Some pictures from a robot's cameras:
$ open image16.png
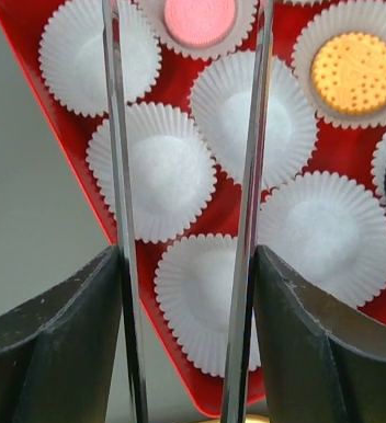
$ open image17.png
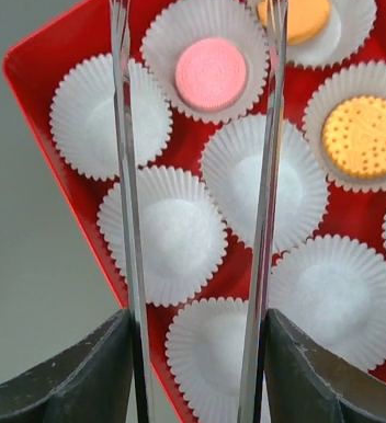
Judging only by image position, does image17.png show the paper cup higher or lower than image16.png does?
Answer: lower
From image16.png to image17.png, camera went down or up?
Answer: up
